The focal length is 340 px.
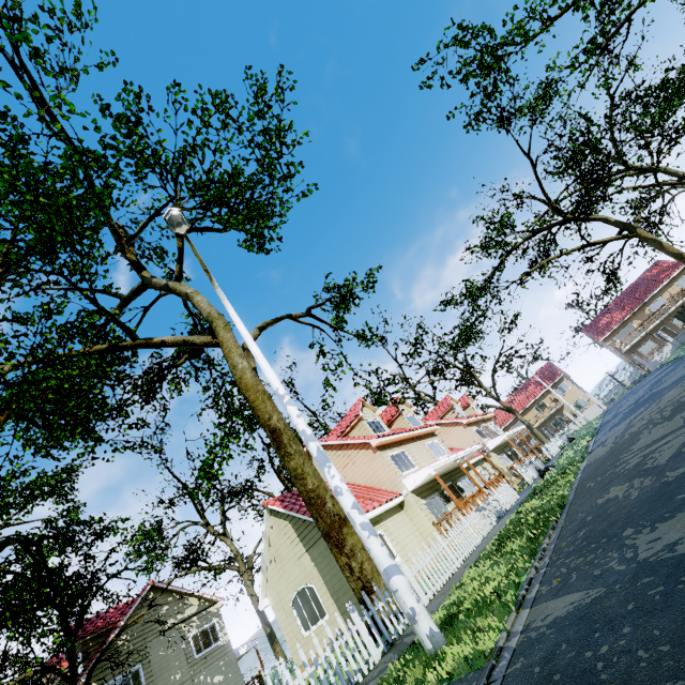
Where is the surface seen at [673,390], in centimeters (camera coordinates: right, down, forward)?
(1151, 165, 1190)

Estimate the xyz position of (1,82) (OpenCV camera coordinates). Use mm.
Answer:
(-9533, -7258, 9578)

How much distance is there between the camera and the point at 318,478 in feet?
38.2

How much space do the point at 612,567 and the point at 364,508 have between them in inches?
534

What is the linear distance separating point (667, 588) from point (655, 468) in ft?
12.6

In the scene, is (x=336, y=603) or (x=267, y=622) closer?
(x=336, y=603)

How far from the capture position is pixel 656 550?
10.3 feet

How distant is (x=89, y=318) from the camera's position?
1065 cm

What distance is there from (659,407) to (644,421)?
833 mm

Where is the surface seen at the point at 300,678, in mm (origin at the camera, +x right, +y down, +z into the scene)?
(-727, 5771, 5891)

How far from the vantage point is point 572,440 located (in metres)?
25.3

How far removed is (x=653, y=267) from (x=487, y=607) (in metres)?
63.6

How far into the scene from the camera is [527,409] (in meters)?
53.9

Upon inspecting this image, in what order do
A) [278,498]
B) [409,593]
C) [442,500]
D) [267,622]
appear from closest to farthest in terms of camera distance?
[409,593], [278,498], [442,500], [267,622]

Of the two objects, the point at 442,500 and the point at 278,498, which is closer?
the point at 278,498

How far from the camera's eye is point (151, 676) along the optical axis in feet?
67.6

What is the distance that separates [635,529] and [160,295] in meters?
22.3

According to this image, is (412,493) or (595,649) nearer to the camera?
(595,649)

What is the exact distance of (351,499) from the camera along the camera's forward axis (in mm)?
5812

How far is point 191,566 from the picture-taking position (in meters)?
19.5

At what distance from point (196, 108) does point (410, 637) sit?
21957mm

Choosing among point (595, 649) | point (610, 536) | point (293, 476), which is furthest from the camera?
point (293, 476)

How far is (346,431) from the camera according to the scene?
2122 centimetres
